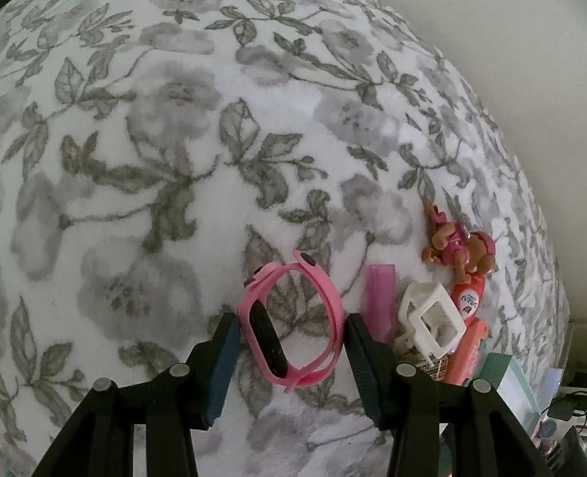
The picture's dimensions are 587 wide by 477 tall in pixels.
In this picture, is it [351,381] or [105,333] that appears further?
[351,381]

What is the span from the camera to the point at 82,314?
4.25 inches

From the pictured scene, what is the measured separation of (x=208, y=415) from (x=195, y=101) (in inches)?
6.69

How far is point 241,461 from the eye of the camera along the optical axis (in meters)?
0.121

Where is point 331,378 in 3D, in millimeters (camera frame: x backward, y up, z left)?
(-151, -88, -24)

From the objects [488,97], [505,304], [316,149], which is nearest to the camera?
[316,149]

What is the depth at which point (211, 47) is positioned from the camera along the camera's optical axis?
16.2 cm

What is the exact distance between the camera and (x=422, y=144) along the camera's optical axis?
206 mm

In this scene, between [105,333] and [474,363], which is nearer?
[105,333]

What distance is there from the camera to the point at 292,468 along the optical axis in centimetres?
13.0

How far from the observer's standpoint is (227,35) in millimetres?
169

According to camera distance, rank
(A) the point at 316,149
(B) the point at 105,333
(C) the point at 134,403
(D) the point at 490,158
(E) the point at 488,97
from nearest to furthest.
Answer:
(C) the point at 134,403 → (B) the point at 105,333 → (A) the point at 316,149 → (D) the point at 490,158 → (E) the point at 488,97

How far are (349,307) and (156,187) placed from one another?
137 mm

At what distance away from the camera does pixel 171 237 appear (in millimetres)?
133

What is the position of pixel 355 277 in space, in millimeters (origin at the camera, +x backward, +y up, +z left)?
(-168, -25, -40)

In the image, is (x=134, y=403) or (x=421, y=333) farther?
(x=421, y=333)

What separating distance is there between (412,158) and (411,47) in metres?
0.199

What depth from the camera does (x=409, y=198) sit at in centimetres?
19.7

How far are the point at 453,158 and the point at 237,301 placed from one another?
23.3cm

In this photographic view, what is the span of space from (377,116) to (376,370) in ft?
0.590

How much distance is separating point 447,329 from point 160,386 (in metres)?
0.180

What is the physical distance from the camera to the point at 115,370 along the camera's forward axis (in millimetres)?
109

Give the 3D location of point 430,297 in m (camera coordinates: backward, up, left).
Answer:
(-0.157, -0.038, -0.091)
